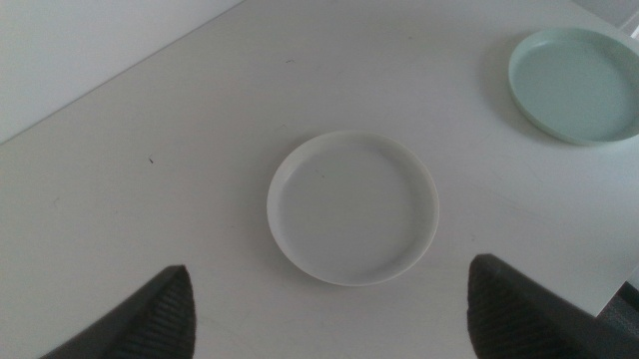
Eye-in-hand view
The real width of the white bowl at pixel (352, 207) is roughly 0.190 m.
